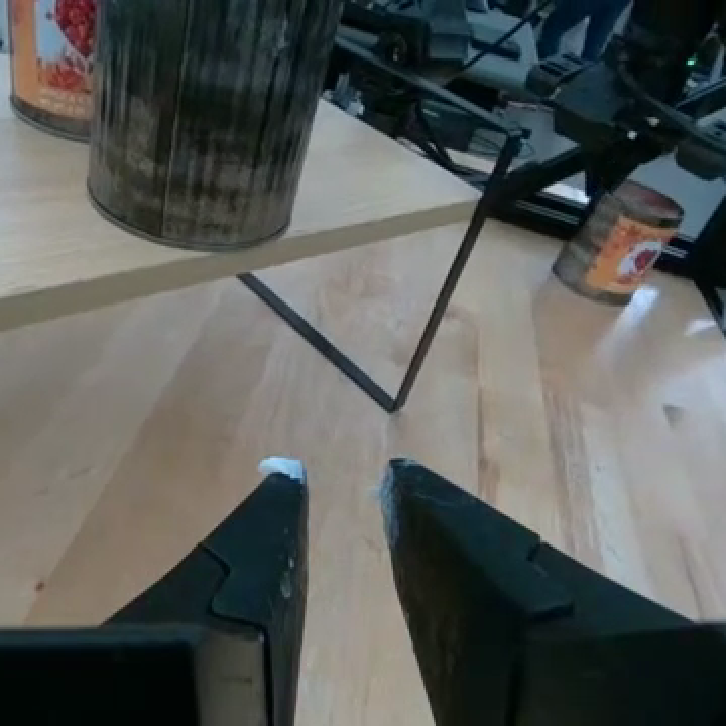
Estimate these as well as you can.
Check whether the width of the jar near (620, 238) is under 16 centimeters.
Yes

How much length does the jar near (620, 238) have?
About 10.4 centimeters

